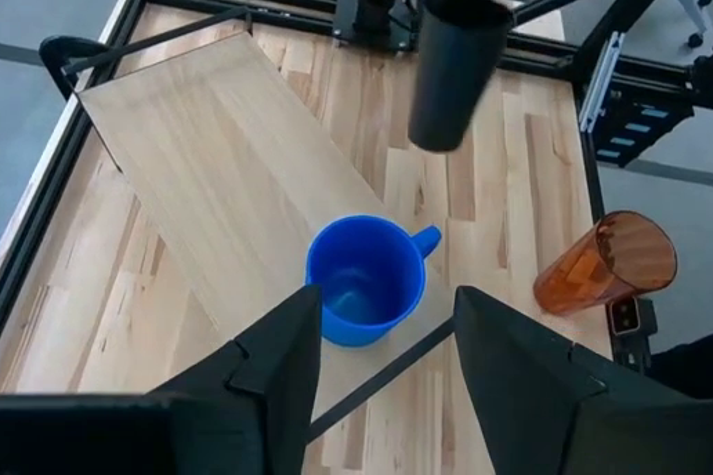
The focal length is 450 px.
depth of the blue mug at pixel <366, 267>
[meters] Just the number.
0.388
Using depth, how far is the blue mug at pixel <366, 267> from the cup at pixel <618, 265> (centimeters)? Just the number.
28.2
